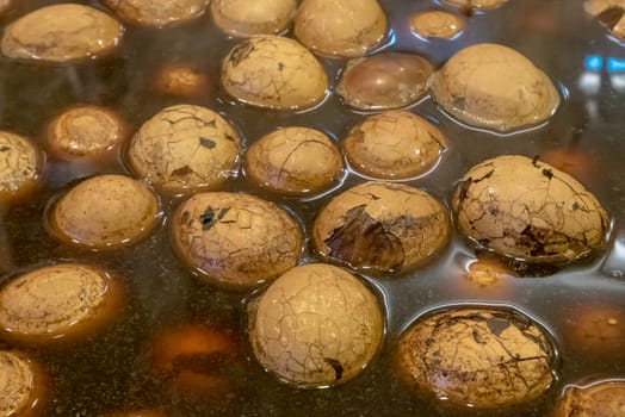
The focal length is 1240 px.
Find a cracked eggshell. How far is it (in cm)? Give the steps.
Location: (528, 211)
Opposite edges: (456, 190), (606, 232)
Apparent size = √((606 − 456)² + (232 − 190)²) = 156 px
Real size ≈ 5.4 cm
Depth = focal length × real size / apparent size = 1240 × 5.4 / 156 = 42.9 cm
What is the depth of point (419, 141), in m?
0.458
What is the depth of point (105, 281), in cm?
42.4
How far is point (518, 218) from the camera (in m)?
0.425
